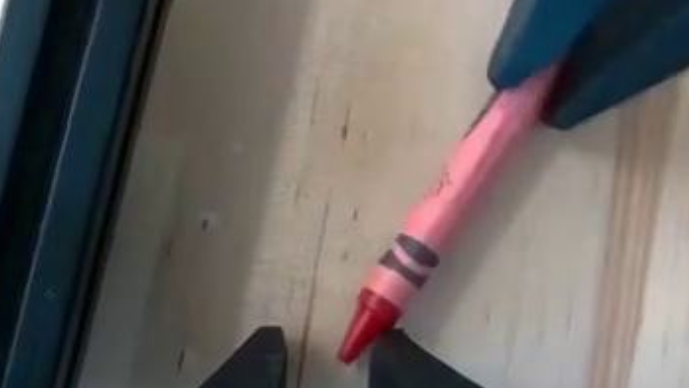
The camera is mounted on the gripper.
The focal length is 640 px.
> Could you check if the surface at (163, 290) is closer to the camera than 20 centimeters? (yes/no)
yes
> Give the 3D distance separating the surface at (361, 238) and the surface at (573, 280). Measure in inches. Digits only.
1.6
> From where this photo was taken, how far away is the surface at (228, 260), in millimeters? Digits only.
109
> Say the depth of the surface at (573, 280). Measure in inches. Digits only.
4.8
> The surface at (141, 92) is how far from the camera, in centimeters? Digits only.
10.9
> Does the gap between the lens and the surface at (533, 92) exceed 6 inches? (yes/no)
no
